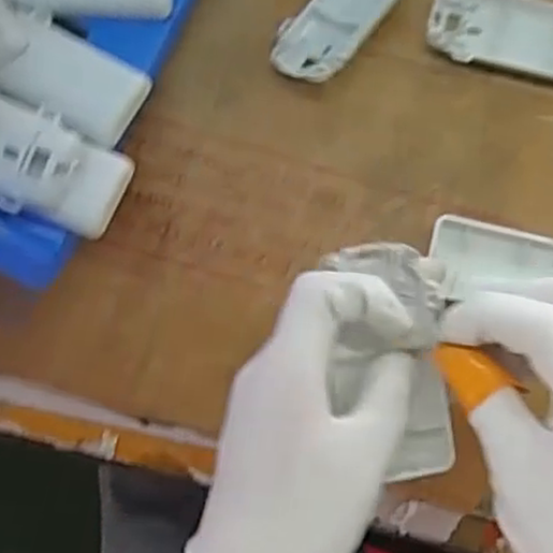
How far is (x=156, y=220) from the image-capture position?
442 mm

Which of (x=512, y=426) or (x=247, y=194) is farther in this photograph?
(x=247, y=194)

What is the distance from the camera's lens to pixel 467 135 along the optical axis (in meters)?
0.428

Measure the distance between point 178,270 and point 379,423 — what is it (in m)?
0.180

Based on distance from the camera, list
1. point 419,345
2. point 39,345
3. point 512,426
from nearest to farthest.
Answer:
point 512,426
point 419,345
point 39,345

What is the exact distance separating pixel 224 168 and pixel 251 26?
8.8 cm

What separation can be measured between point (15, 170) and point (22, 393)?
12.6cm

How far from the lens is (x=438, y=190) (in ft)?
1.405

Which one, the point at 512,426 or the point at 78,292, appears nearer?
the point at 512,426

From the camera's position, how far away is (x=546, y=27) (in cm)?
42.7

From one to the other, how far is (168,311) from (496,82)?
230mm

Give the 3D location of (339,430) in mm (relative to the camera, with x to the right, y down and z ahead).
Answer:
(25, 58, 292)

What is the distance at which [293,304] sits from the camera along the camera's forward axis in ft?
0.968

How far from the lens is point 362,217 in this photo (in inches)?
17.02

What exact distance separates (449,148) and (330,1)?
11.1 centimetres

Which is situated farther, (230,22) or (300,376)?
(230,22)

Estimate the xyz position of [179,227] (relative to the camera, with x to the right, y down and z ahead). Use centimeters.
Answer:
(-5.3, -2.8, 44.1)

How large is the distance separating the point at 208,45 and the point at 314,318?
228mm

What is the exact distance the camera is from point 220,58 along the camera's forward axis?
0.450 m

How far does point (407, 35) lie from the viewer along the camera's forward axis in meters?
0.439

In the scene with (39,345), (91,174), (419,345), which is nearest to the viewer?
(419,345)

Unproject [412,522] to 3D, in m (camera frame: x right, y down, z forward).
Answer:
(0.073, 0.130, 0.406)

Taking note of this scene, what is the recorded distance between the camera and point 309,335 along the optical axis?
0.291 metres
